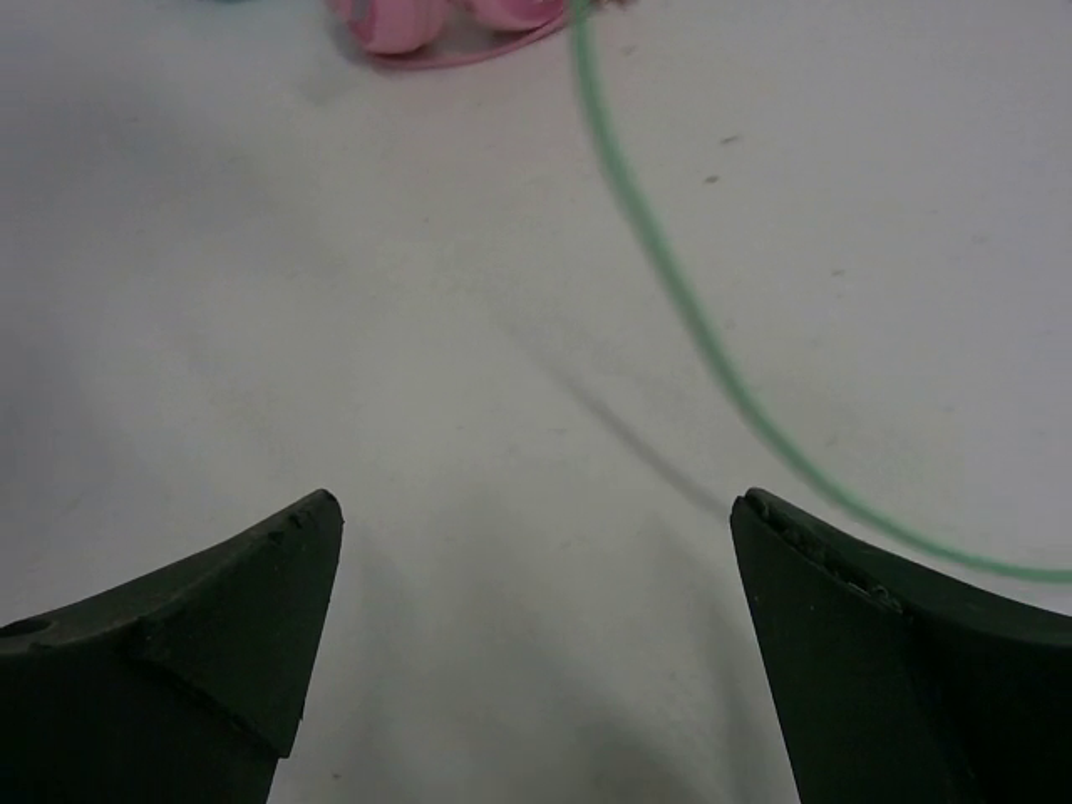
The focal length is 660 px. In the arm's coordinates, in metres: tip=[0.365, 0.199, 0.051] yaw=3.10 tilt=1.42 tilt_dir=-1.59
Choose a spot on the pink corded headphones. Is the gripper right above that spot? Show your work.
Pink corded headphones: at (392, 29)
Where the gripper would land: (565, 594)
Gap right in the picture ≈ -0.076 m
Gap up in the picture ≈ 0.277 m
Picture right, in the arm's axes = (cos(yaw), sin(yaw)) = (cos(3.10), sin(3.10)) = (-0.999, 0.042)
Picture up, in the arm's axes = (-sin(yaw), cos(yaw)) = (-0.042, -0.999)
Move = gap right * picture right + gap up * picture up = -0.076 * (-0.999, 0.042) + 0.277 * (-0.042, -0.999) = (0.064, -0.280) m
Goal = tip + move = (0.365, 0.199) + (0.064, -0.280) = (0.429, -0.081) m
Distance to move = sqrt(0.064^2 + (-0.280)^2) = 0.287 m
Lined up (within 0.02 m)? 0.287 >= 0.02, so no
